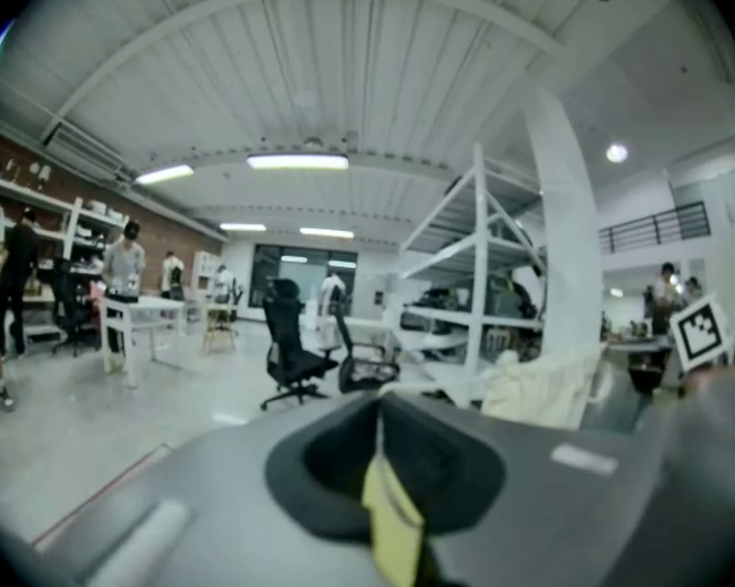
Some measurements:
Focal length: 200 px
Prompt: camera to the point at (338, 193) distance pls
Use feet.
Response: roughly 11.0 feet

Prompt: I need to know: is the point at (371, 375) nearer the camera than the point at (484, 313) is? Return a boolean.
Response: false

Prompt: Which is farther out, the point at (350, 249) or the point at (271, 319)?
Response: the point at (350, 249)

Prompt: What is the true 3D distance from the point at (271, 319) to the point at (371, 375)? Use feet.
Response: roughly 3.0 feet

